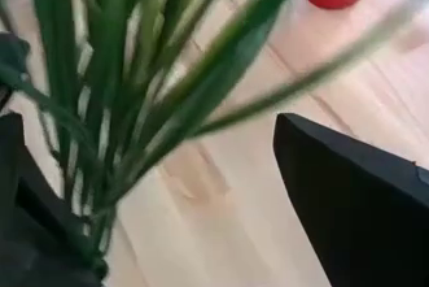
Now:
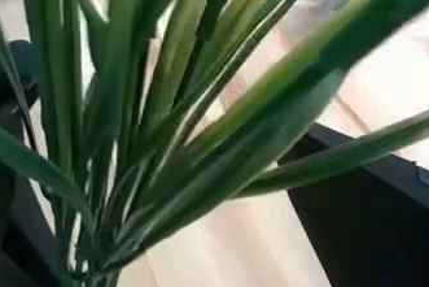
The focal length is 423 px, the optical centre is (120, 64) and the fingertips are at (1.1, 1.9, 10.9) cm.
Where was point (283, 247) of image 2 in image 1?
[268, 242]
